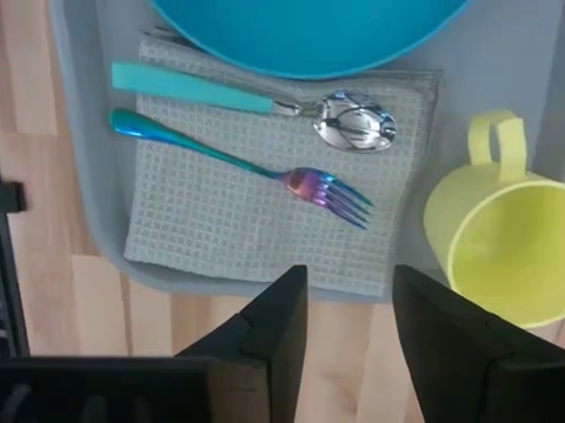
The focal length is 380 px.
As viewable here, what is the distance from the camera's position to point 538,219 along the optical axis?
21.2cm

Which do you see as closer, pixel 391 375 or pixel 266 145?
pixel 266 145

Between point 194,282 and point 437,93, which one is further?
point 194,282

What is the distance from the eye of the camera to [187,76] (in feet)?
0.864

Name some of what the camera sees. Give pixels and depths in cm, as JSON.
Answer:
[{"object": "grey cloth", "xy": [254, 223], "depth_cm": 28.6}, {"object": "teal-handled spoon", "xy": [254, 106], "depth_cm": 26.3}, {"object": "yellow cup", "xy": [520, 254], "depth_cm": 22.6}, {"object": "blue fork", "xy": [241, 165], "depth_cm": 27.8}]

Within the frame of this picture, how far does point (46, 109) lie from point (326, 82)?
0.215m

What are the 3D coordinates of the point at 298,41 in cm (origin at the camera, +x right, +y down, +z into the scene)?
(1.1, -11.2, 25.3)

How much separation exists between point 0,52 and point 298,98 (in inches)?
8.80

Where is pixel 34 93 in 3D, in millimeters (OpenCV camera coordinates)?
(-185, -89, 302)

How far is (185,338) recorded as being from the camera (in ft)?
1.162

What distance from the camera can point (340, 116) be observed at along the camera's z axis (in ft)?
0.826

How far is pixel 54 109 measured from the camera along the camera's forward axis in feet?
0.997

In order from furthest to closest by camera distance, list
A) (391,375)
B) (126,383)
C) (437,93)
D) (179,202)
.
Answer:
(391,375), (179,202), (437,93), (126,383)

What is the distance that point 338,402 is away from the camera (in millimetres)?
353

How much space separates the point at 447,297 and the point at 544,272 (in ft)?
0.563

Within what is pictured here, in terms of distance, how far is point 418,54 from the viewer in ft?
0.831

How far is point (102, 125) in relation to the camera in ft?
0.951

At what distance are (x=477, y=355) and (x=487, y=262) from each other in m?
0.220
